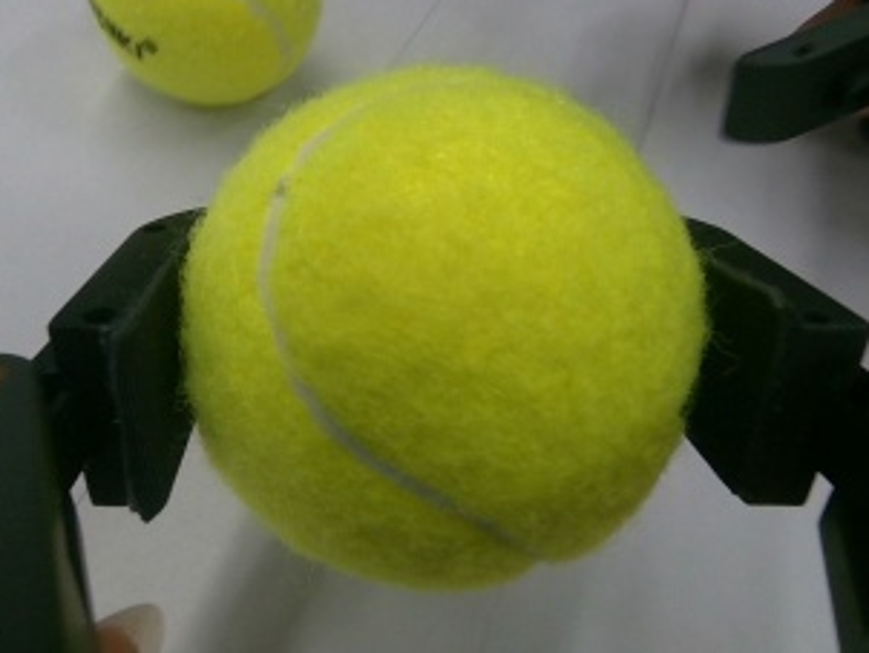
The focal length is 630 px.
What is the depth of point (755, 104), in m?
0.135
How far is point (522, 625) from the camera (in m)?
0.135
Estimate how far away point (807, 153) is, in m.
0.237
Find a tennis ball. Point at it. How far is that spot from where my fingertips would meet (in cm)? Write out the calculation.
Where the fingertips would meet: pixel (409, 280), depth: about 10.8 cm
Tennis ball: pixel (444, 329), depth: about 5.0 cm
Forward = object depth - fingertip depth = 5.0 - 10.8 = -5.8 cm
Right of the fingertips: about 0.0 cm
Down from the fingertips: about 0.6 cm
Straight-line distance = sqrt(forward^2 + right^2 + down^2) = sqrt((-5.8)^2 + 0.0^2 + 0.6^2) = 5.8 cm
